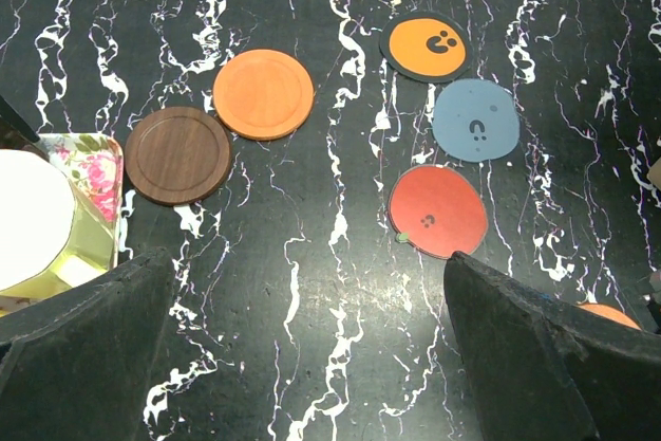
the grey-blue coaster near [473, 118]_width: 82 millimeters.
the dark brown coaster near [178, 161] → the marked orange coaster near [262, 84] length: 102 millimeters.
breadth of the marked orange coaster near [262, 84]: 89 millimeters.
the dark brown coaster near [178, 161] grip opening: 87 millimeters.
